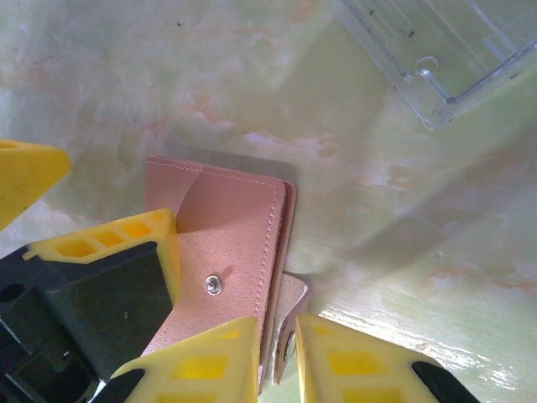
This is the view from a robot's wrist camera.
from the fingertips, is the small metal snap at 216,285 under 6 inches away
Yes
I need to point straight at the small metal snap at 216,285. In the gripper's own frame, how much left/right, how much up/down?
1.1 inches to the left; 1.1 inches down
